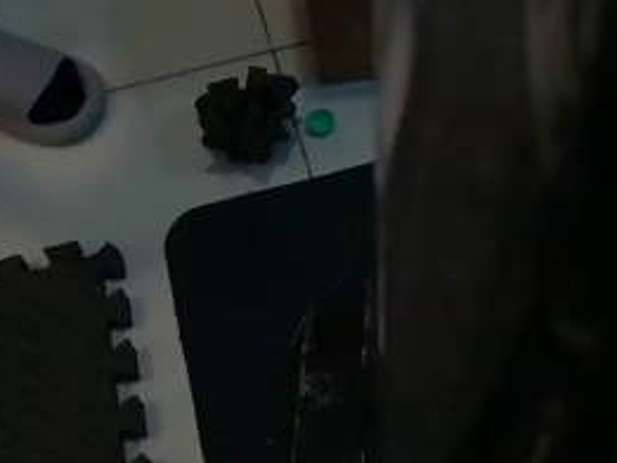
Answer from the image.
Is the spot at 336,450 further back in the scene than the spot at 277,60?

nope

From the camera, how far is the spot at 50,452? [meters]

~0.814 m

Compute the depth of the spot at 126,154 in camera coordinates. [meters]

~0.989 m

Which one is more in the foreground, the spot at 60,424 or the spot at 105,185?

the spot at 60,424

Distance of the spot at 8,227 from the lens? [meters]

~0.958 m

